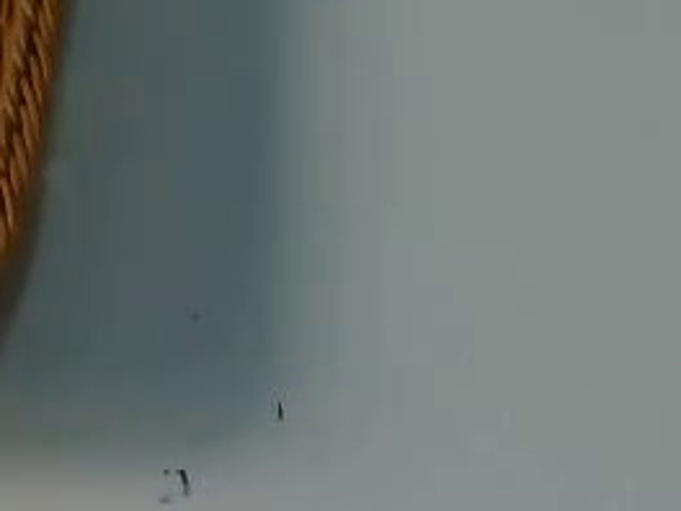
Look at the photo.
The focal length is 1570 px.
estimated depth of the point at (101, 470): 530 millimetres
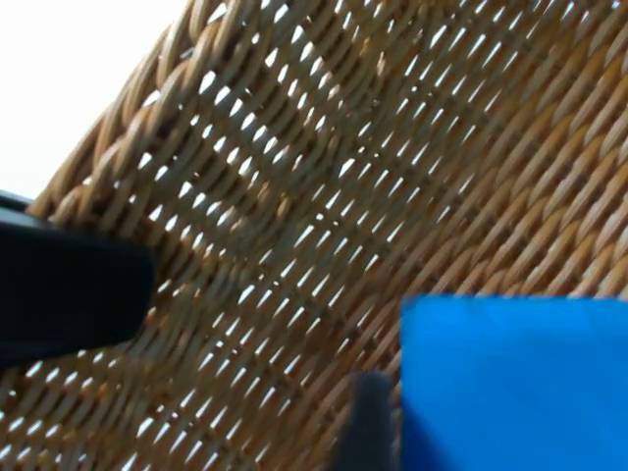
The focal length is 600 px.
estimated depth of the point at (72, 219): 139 millimetres
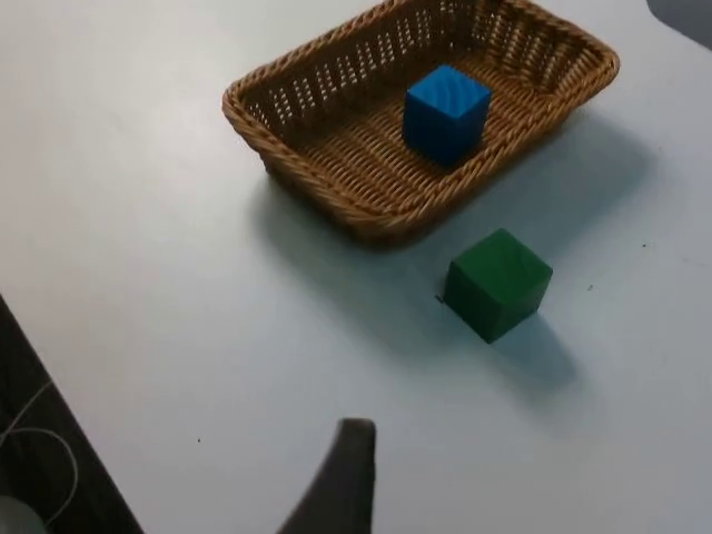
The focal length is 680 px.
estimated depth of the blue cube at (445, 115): 518 millimetres
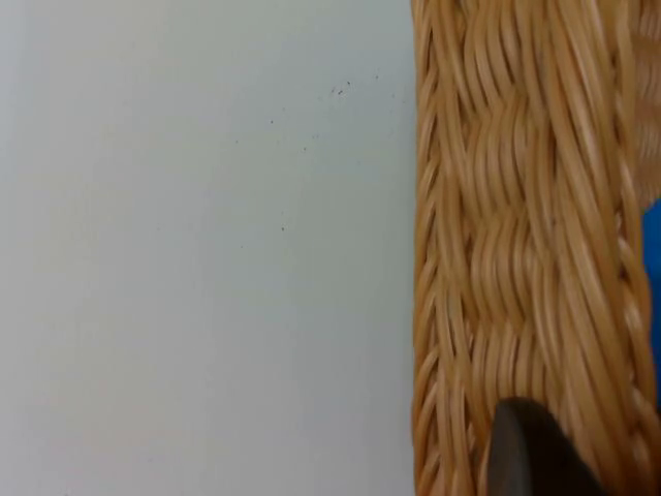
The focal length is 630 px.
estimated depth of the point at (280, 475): 244 millimetres
